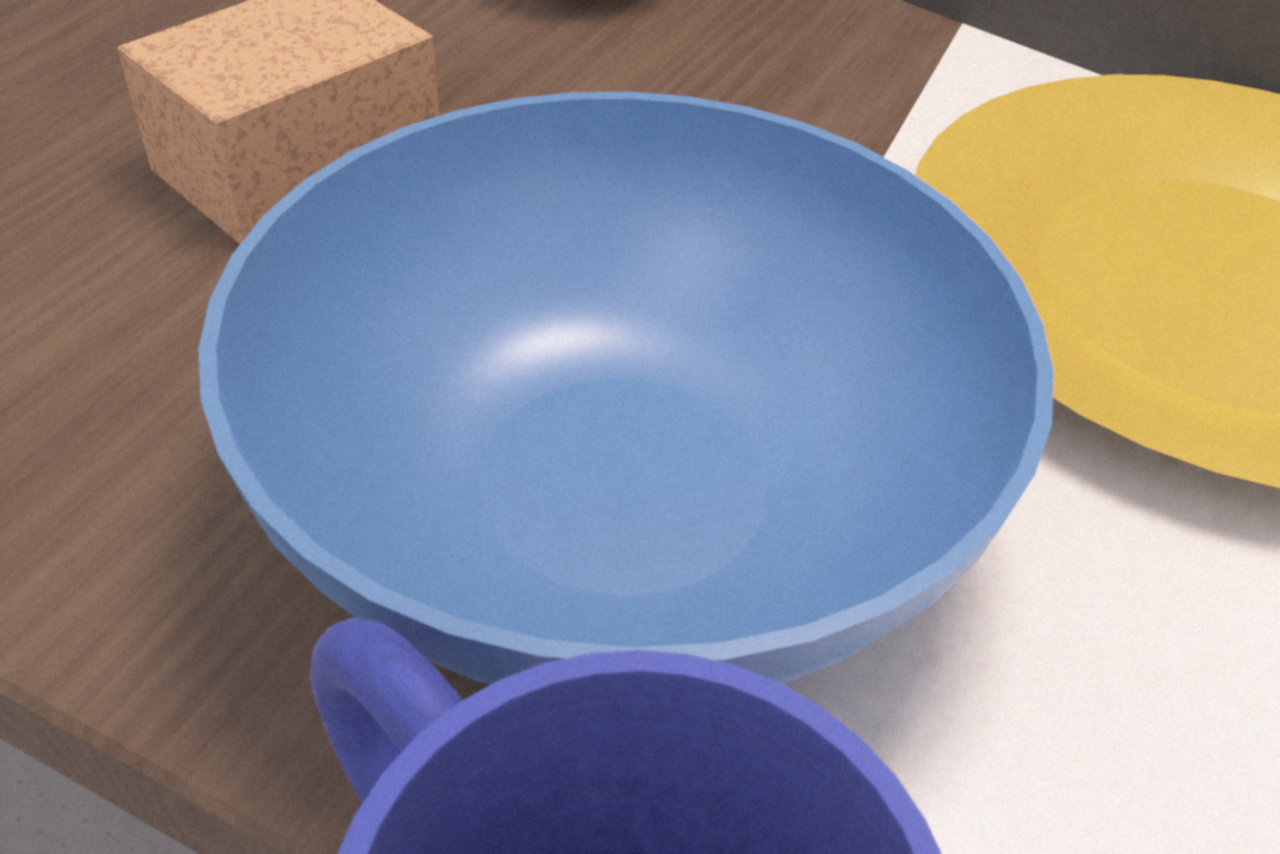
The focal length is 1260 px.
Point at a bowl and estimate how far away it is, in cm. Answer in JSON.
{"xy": [625, 385], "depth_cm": 29.3}
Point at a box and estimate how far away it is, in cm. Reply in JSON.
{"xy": [273, 97], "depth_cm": 31.0}
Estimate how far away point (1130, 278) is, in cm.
32.9
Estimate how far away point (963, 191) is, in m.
0.338
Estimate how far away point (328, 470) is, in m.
0.251
